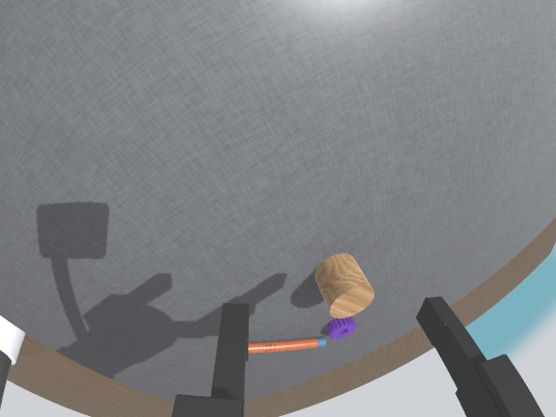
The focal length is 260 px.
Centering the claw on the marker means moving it 0.4 cm left and 18.5 cm down.
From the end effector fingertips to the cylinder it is 10.0 cm.
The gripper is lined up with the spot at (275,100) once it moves 3.3 cm left and 10.2 cm up.
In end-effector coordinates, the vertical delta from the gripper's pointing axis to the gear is 15.2 cm down.
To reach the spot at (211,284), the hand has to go left.
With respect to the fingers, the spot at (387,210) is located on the right.
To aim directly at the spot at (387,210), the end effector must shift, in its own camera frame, up.
